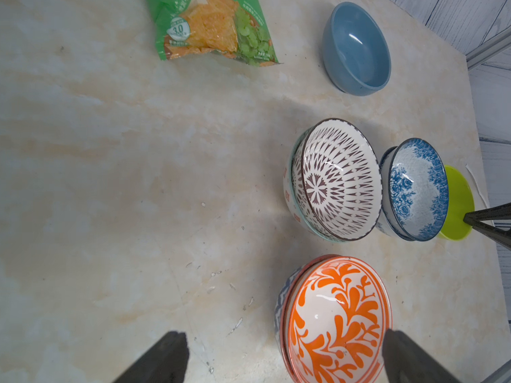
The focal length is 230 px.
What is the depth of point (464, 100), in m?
0.585
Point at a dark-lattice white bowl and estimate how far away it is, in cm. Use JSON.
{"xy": [336, 172], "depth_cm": 27.1}
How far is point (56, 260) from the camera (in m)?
0.163
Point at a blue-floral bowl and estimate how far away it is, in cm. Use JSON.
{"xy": [412, 171], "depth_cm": 30.8}
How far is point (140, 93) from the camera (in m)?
0.206
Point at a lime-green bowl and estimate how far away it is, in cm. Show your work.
Position in the image: (455, 230)
Opposite edges: (455, 240), (460, 173)
Size in pixels = √((460 - 455)² + (240 - 173)²) = 67 px
Real size ≈ 10.7 cm
Depth = focal length · real size / size in pixels = 230 · 10.7 / 67 = 36.7 cm
